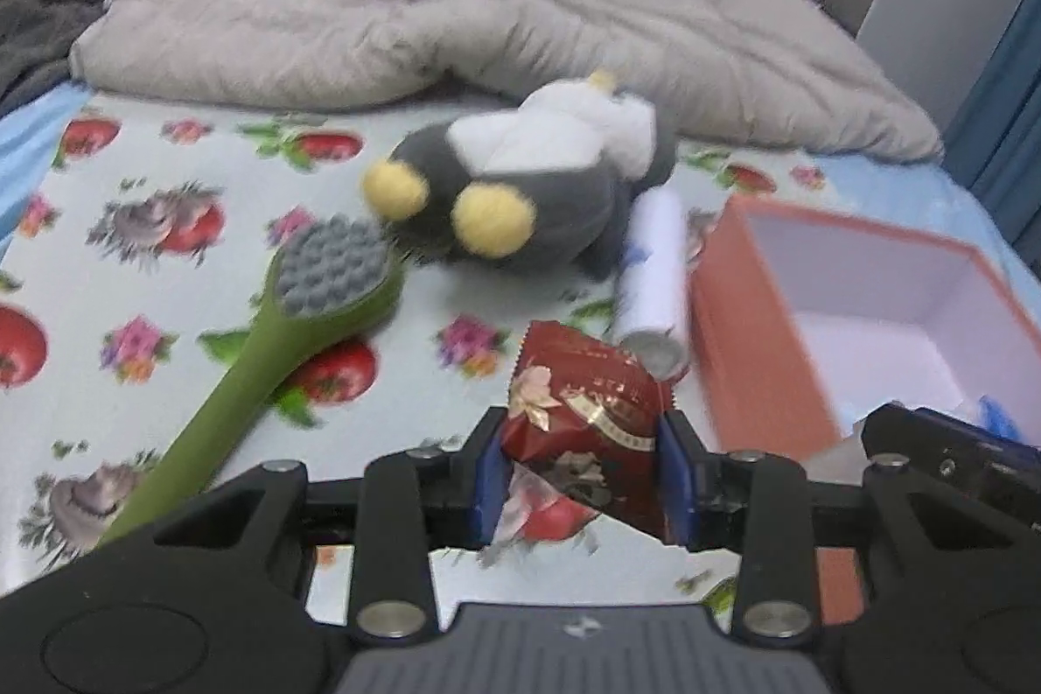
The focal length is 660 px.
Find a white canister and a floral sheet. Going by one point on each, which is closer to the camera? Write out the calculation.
White canister: pixel (654, 276), depth ≈ 52.6 cm
Floral sheet: pixel (151, 249), depth ≈ 44.5 cm
Depths: 44.5 < 52.6
Answer: floral sheet
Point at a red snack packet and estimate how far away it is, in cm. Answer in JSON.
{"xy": [589, 407], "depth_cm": 14.6}
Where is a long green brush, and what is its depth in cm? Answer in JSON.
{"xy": [265, 363], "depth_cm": 38.8}
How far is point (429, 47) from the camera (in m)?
0.651
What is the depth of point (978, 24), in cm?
200.3
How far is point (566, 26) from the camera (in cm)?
73.9
